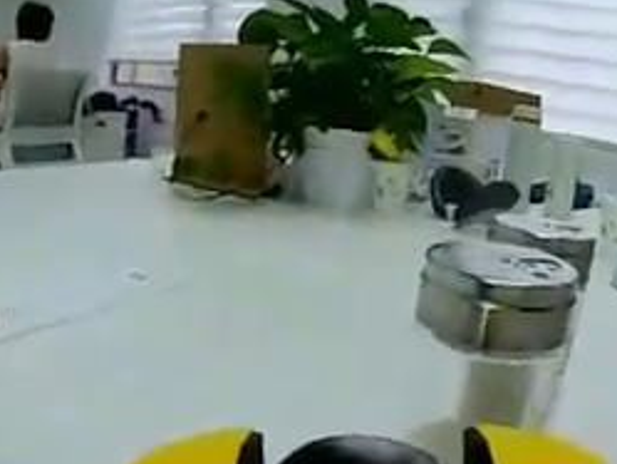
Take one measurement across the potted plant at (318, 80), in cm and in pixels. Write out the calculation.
Physical span ≈ 35.8 cm
Endpoints: (239, 33), (418, 140)
Span in pixels = √((418 − 239)² + (140 − 33)²) = 209 px
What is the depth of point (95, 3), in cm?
374.8
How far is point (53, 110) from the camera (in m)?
2.146
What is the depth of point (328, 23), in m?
0.836
